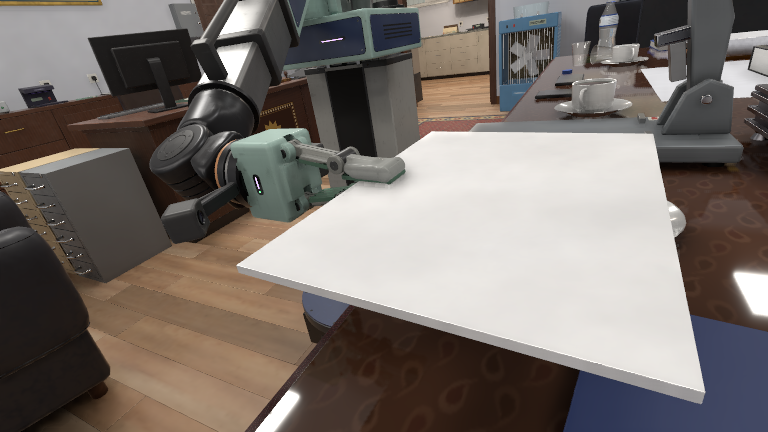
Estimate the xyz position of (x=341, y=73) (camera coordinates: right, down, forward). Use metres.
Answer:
(-0.118, -0.396, 1.046)

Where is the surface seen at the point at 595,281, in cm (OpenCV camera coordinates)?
(8.4, 2.6, 14.9)

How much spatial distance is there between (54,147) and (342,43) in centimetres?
359.9

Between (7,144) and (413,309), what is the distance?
404.1cm

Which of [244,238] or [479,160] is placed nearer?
[479,160]

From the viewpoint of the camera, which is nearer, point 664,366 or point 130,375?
point 664,366

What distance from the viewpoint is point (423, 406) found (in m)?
0.223

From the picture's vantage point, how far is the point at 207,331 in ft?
4.982

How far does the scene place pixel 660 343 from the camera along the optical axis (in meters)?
0.118

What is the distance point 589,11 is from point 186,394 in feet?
10.049

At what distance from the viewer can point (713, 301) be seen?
10.43 inches

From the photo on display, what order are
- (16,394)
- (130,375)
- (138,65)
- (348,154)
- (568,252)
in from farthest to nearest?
(138,65), (130,375), (16,394), (348,154), (568,252)

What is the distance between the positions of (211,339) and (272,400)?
4.604 feet

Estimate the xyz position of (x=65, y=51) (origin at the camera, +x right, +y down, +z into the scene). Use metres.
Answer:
(-3.003, -1.551, 3.546)

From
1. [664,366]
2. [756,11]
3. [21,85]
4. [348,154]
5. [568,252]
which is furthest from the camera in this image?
[21,85]

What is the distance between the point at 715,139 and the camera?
46.2 cm

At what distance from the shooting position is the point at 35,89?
317.3 centimetres

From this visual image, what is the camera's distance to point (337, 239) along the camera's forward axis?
8.11 inches

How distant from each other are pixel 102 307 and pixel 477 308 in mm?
2185

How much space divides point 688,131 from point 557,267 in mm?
476

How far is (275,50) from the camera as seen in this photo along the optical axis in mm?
560

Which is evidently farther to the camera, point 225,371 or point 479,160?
point 225,371

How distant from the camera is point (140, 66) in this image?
6.854 ft
